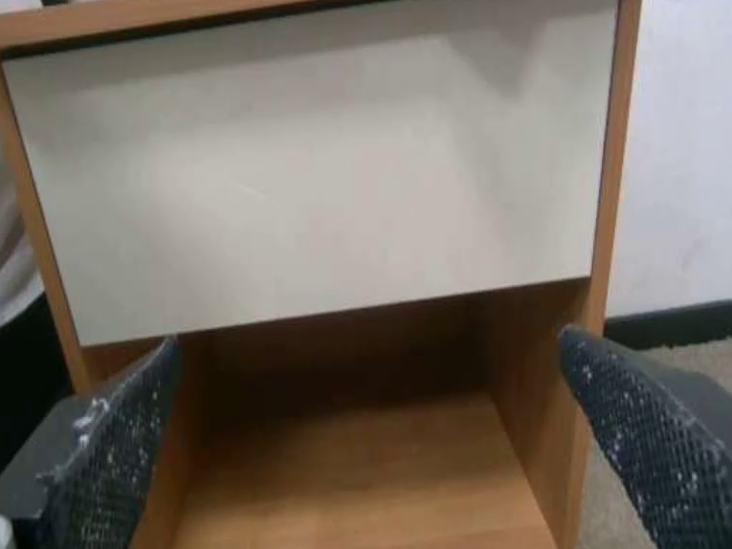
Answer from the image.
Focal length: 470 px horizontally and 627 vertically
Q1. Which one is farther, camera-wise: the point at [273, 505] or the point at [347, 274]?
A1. The point at [273, 505].

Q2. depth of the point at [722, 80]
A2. About 0.659 meters.

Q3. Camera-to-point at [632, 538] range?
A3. About 0.497 meters.

